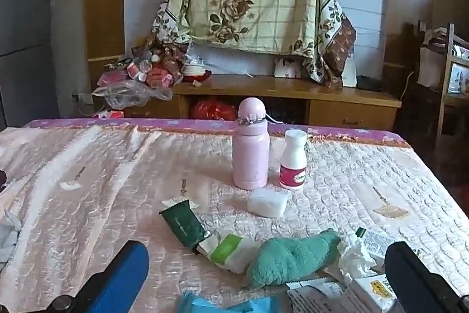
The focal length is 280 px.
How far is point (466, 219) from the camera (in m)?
0.450
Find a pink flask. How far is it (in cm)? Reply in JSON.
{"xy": [250, 144], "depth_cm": 48.4}
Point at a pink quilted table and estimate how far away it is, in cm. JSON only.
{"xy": [93, 170], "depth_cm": 56.1}
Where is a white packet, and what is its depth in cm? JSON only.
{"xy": [267, 202], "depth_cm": 44.7}
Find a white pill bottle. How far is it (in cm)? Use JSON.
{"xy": [294, 158], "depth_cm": 51.0}
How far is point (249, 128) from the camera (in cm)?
47.2
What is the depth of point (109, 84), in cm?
136.9
